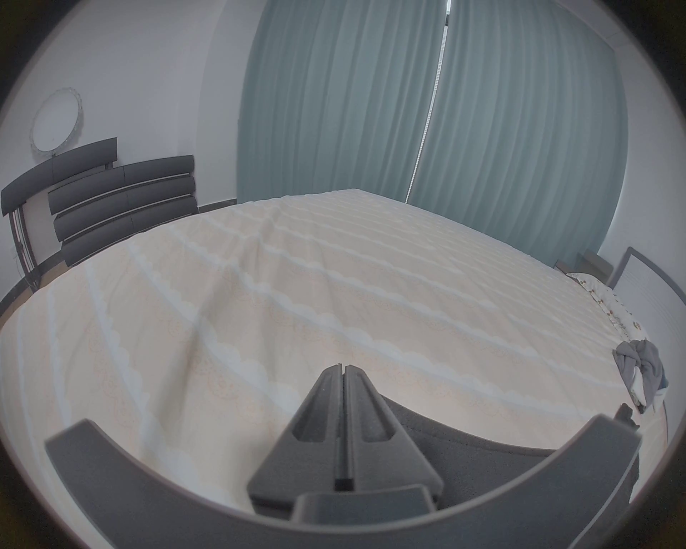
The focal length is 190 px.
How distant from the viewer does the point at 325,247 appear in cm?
29.0

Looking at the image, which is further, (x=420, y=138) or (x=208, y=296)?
(x=420, y=138)

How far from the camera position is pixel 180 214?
47.48 inches

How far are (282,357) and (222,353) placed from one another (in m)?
0.046

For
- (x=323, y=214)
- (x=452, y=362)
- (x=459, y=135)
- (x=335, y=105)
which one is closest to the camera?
(x=452, y=362)

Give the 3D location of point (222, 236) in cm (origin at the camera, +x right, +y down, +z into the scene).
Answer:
(-19.2, -6.1, 26.3)

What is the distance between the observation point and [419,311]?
0.645 feet

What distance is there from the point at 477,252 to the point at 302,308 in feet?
1.738

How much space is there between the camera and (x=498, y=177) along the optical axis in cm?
86.3

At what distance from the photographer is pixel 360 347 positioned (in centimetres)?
14.6

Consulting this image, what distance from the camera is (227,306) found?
15.3 centimetres

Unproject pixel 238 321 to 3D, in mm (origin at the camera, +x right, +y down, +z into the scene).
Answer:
(-88, 41, 143)

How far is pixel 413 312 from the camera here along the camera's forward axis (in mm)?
194

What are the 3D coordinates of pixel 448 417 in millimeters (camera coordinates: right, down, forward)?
(77, 103, 100)

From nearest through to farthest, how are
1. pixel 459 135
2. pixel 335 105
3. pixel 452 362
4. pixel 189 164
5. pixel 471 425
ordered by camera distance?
pixel 471 425, pixel 452 362, pixel 459 135, pixel 335 105, pixel 189 164

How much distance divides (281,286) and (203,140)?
1858 millimetres

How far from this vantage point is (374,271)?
0.827 feet

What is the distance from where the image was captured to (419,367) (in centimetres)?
13.6

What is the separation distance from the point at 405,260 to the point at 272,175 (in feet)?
5.287

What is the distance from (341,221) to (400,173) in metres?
0.965

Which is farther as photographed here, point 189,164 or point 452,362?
point 189,164

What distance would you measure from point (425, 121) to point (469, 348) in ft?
4.335

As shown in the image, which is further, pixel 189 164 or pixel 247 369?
pixel 189 164
